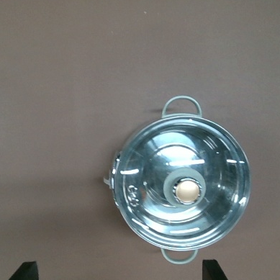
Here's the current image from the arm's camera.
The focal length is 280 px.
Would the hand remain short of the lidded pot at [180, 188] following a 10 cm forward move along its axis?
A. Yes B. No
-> A
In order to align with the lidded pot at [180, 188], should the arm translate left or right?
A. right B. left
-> A
